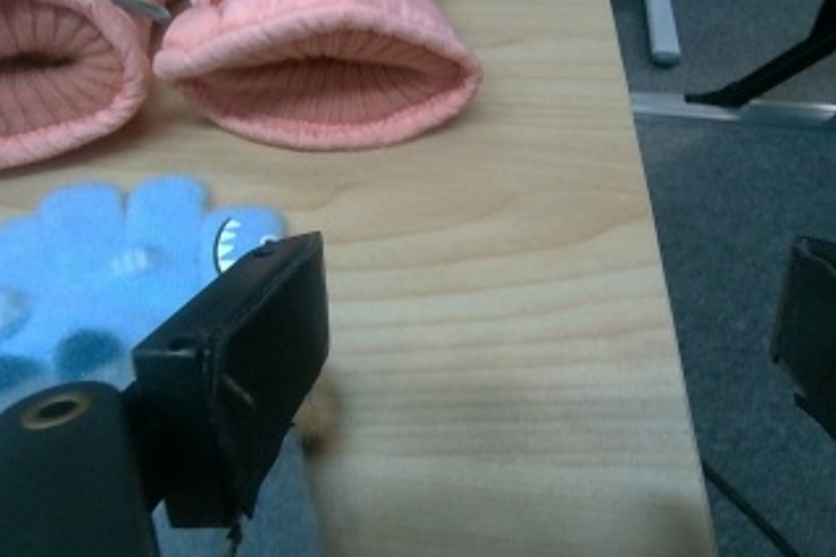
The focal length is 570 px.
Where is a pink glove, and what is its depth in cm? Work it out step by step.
Position in the image: (314, 51)
Opposite edges: (166, 38), (458, 38)
Span in pixels = 458 − 166 = 292 px
Actual span ≈ 8.8 cm
Distance from the camera = focal length × actual span / span in pixels = 570 × 8.8 / 292 = 17.2 cm
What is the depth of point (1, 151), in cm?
16.9
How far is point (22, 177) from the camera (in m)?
0.18
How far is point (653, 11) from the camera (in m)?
1.52
